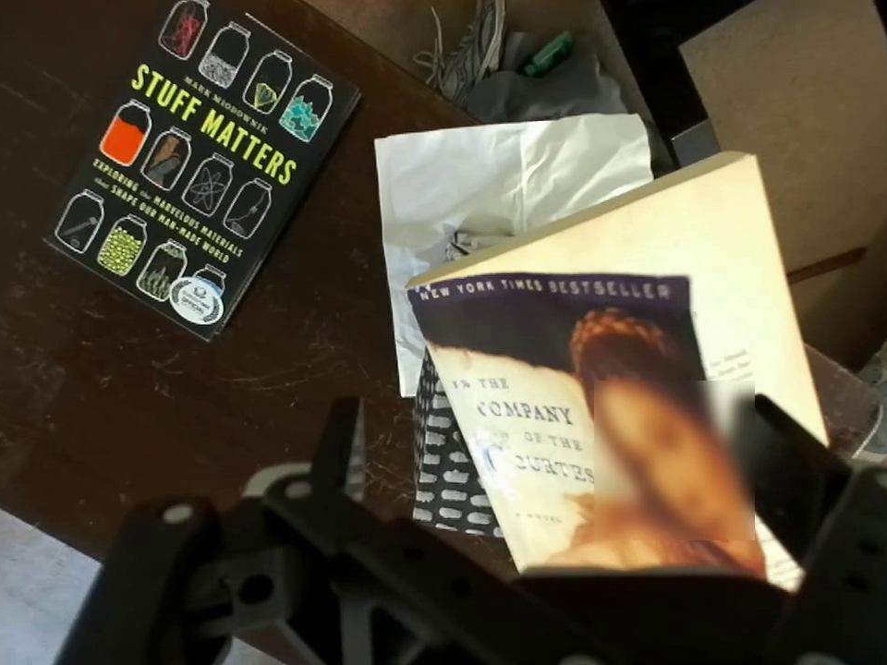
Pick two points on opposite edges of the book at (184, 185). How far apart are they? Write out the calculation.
True size ~ 22.4 cm
Opposite edges: (123, 288), (276, 34)
Size in the image = sqrt((276 - 123)**2 + (288 - 34)**2) = 297 px
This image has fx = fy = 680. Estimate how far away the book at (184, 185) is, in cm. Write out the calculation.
Distance = focal length * true size / size in the image = 680 * 22.4 / 297 = 51.3 cm
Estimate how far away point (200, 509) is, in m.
0.109
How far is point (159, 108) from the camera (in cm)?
49.2
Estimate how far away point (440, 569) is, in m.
0.088
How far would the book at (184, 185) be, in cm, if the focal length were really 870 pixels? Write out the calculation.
Distance = focal length * true size / size in the image = 870 * 22.4 / 297 = 65.6 cm
